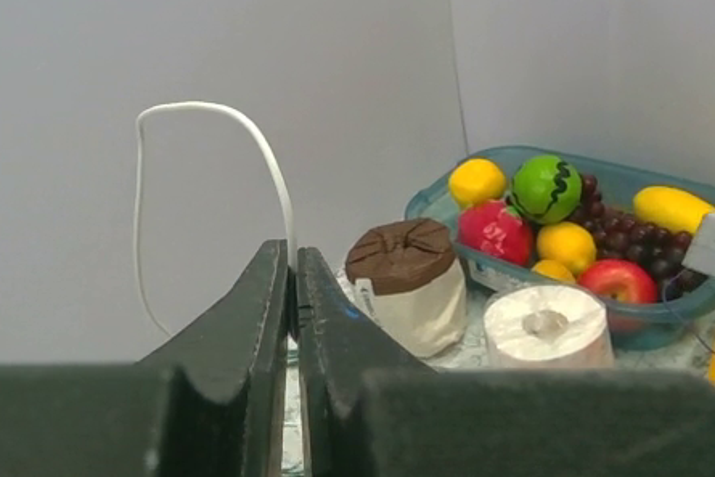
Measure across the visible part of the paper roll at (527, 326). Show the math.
True size ≈ 10.4 cm
Opposite edges: (484, 326), (606, 326)
Size in pixels = 606 − 484 = 122 px
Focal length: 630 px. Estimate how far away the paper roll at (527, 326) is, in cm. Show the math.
Distance from the camera = focal length × true size ÷ size in pixels = 630 × 10.4 ÷ 122 = 53.7 cm
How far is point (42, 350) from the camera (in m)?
0.644
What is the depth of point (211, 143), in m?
0.726
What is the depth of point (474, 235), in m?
0.756
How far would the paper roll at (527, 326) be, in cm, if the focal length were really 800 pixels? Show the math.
Distance from the camera = focal length × true size ÷ size in pixels = 800 × 10.4 ÷ 122 = 68.2 cm
